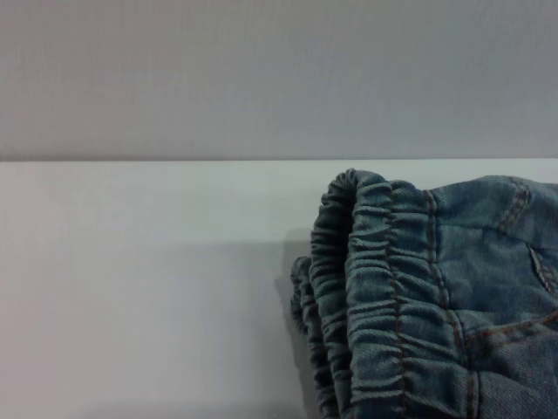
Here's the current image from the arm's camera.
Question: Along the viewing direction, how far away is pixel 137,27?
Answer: 25.6cm.

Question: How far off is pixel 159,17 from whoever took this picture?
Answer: 25.5cm.

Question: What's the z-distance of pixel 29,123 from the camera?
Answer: 28.6cm.

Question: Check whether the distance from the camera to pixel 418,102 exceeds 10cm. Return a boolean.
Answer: True

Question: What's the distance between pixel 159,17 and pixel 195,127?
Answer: 7.0cm.

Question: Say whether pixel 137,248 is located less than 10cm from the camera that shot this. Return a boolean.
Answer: False

